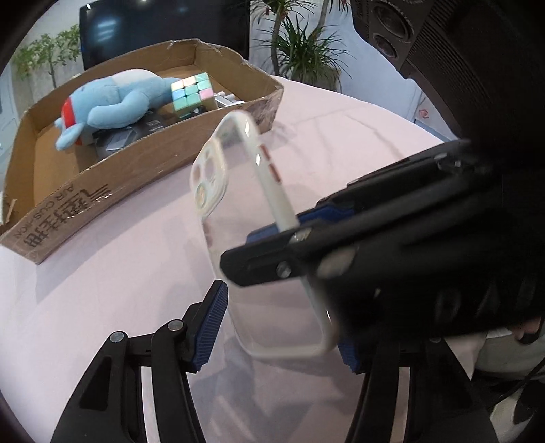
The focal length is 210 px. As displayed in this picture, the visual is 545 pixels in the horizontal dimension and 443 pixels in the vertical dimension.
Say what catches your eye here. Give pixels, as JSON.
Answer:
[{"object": "dark screen", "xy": [163, 27]}]

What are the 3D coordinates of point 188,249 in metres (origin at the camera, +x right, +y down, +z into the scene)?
(-0.078, 0.021, 0.187)

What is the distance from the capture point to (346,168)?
27.5cm

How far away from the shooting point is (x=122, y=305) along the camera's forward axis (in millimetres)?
146

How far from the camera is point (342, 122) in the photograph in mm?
391

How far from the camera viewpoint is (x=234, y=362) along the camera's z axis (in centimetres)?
12.9

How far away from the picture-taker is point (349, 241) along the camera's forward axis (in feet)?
0.215

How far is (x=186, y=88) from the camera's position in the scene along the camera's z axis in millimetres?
246

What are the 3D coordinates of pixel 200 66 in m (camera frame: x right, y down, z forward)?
(-0.180, -0.401, 0.391)

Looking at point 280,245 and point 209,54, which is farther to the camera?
point 209,54

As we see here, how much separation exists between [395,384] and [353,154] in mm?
322

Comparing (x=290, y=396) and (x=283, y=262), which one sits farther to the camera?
(x=290, y=396)

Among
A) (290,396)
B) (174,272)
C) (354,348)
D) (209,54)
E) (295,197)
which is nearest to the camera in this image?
(354,348)

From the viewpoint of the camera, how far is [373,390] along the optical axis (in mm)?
44

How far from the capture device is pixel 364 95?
1.552 m

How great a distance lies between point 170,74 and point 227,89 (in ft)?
0.570

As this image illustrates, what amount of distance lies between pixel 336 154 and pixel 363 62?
186.4 cm

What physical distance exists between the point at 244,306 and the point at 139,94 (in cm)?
30.0
